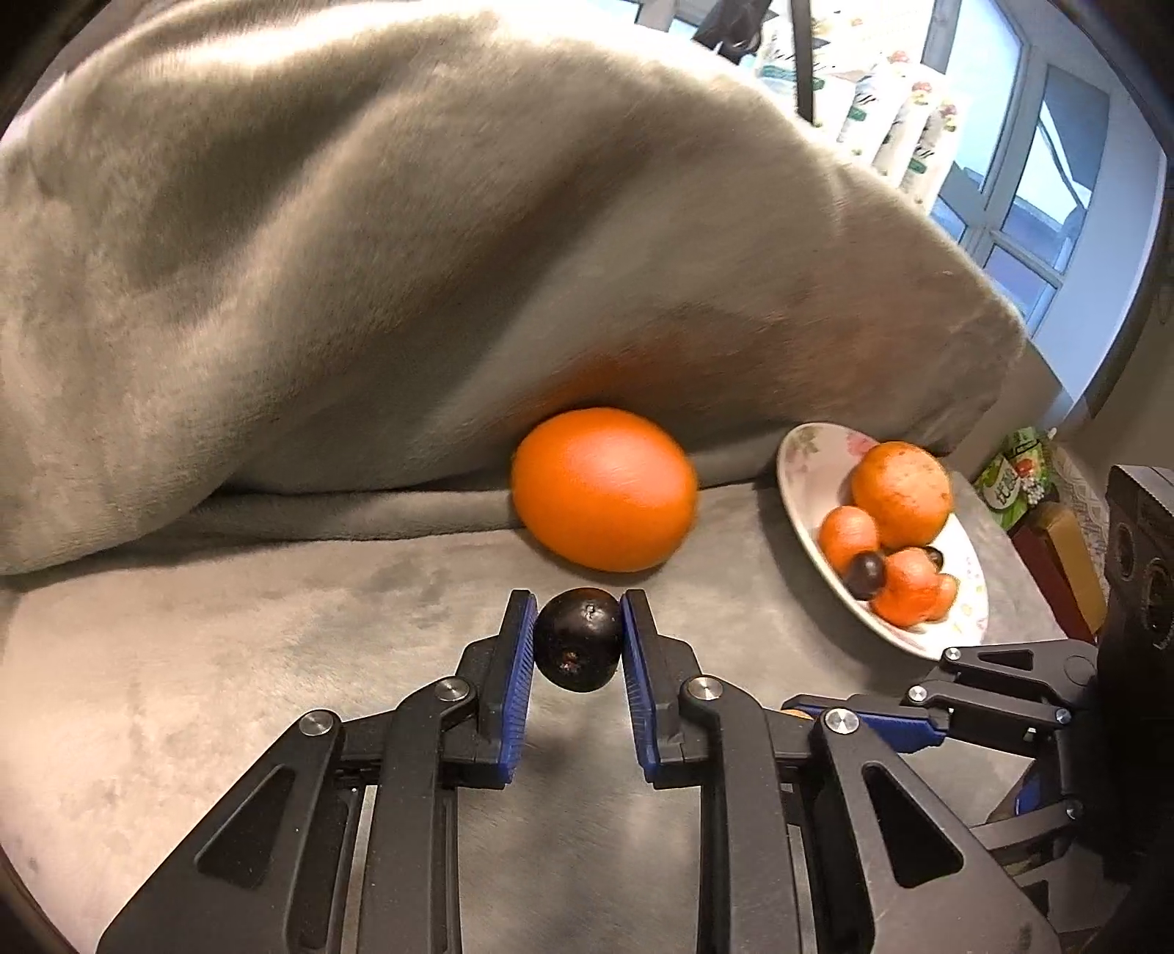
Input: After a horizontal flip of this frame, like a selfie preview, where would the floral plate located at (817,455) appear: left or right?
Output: Left.
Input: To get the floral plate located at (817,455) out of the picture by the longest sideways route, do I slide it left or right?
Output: Left.
